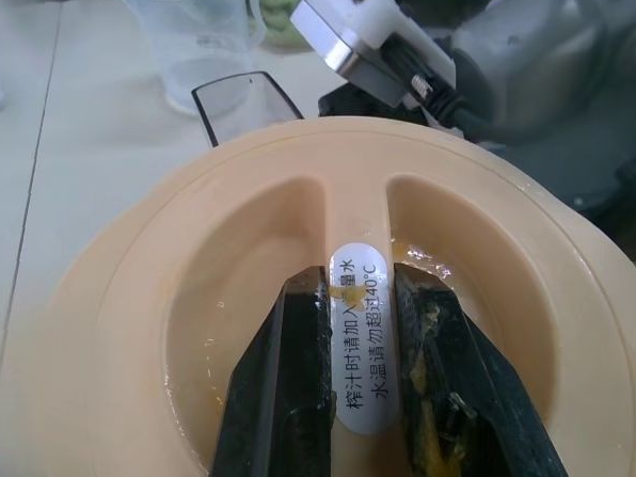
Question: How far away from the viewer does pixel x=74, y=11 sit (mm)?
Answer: 466 millimetres or so.

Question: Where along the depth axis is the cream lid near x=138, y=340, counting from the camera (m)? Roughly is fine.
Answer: 0.09 metres or so.

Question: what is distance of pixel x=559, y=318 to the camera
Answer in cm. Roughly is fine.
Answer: Approximately 9 centimetres.

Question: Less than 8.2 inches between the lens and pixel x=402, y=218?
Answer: Yes.

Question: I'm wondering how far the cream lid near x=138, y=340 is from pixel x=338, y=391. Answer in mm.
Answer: Looks like 47 millimetres.

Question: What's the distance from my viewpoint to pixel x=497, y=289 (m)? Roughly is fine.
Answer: I'd say 0.11 metres.

